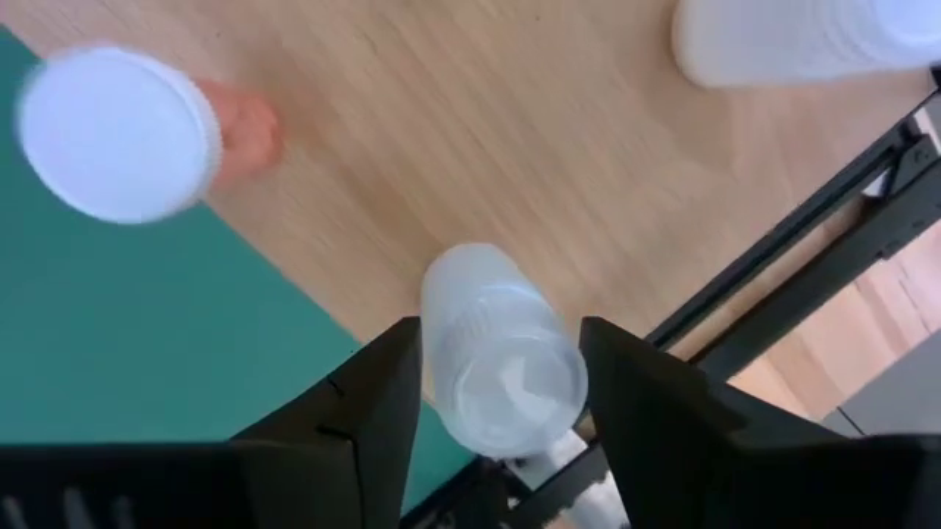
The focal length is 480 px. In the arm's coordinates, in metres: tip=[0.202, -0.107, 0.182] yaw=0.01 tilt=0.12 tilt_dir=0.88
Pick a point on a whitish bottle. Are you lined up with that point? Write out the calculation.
Whitish bottle: at (497, 353)
Going straight down, the gripper lands at: (512, 345)
Gap right in the image: about -0.006 m
Gap up in the image: about 0.006 m
Image right, in the arm's axes = (cos(yaw), sin(yaw)) = (cos(0.01), sin(0.01)) = (1.000, 0.010)
Image up, in the arm's axes = (-sin(yaw), cos(yaw)) = (-0.010, 1.000)
Move = gap right * image right + gap up * image up = -0.006 * (1.000, 0.010) + 0.006 * (-0.010, 1.000) = (-0.006, 0.006) m
Target = tip + move = (0.202, -0.107) + (-0.006, 0.006) = (0.196, -0.101) m
Distance to move = sqrt((-0.006)^2 + 0.006^2) = 0.008 m
Lined up (within 0.02 m)? 0.008 < 0.02, so yes
